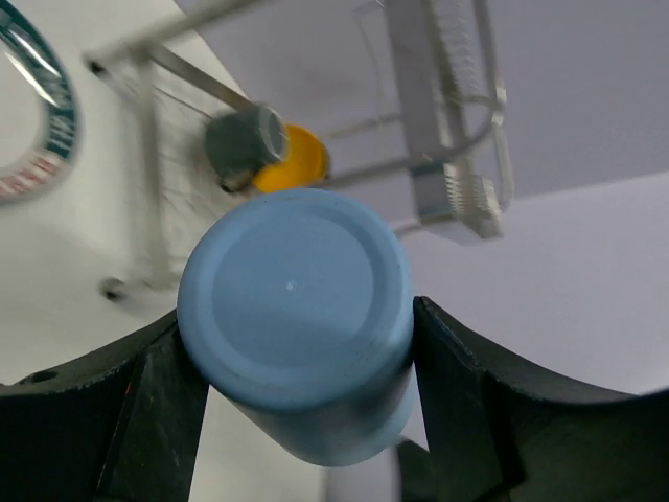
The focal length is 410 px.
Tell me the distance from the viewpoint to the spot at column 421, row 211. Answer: Around 32.2 centimetres
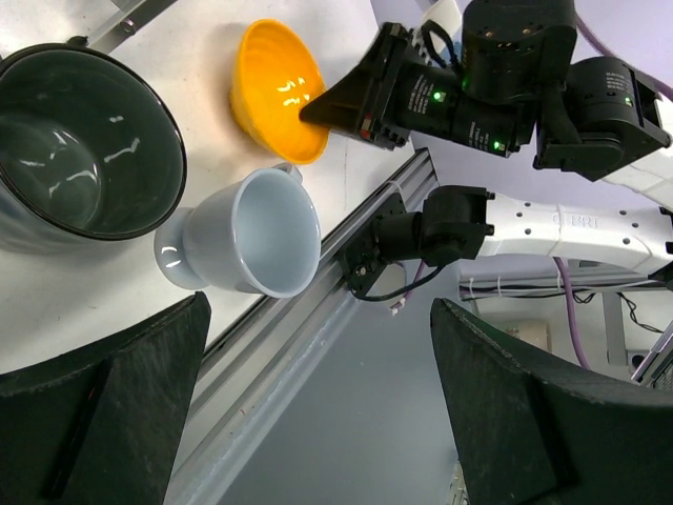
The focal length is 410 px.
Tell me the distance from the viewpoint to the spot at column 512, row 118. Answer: Around 31.9 centimetres
